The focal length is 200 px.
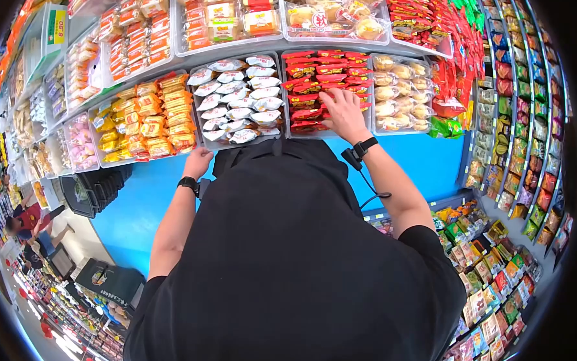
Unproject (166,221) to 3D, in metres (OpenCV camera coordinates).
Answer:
(-0.284, 0.102, 0.398)

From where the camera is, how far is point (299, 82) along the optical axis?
54.3cm

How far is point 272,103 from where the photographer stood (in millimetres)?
585

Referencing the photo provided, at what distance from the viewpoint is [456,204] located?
6.105ft

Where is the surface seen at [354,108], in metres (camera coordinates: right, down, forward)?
(0.184, -0.195, 0.499)

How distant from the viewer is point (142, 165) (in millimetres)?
1517

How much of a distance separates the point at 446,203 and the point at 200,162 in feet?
8.698

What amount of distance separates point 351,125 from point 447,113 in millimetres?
518

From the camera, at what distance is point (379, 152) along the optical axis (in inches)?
18.17

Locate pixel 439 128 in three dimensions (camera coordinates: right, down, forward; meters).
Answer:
(0.621, -0.195, 0.619)

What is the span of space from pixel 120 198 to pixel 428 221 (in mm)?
2603

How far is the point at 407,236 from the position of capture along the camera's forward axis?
0.319 meters

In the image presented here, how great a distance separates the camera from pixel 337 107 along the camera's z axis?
0.499 meters

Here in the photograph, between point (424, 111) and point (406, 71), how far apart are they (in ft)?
0.568

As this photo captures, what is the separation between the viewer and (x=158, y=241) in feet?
1.183

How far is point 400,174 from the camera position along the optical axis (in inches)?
16.01
